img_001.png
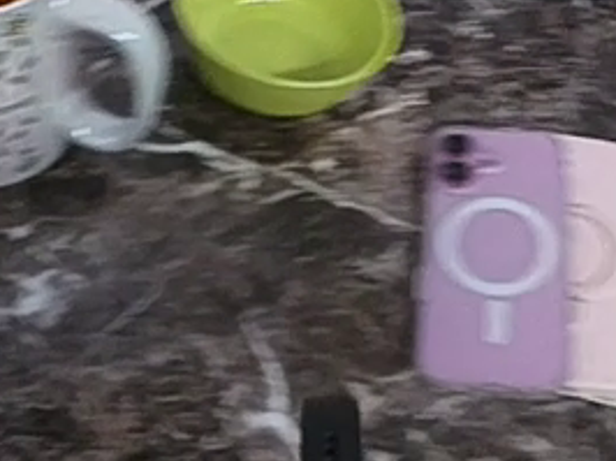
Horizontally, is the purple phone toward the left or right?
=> right
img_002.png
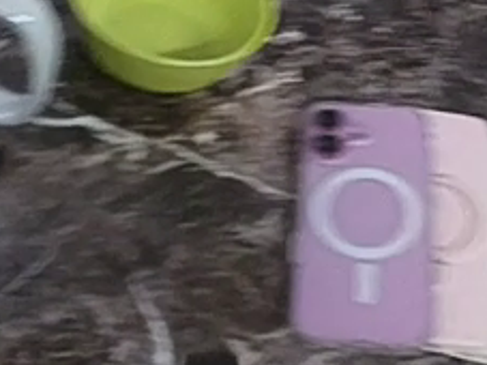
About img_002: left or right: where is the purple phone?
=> right
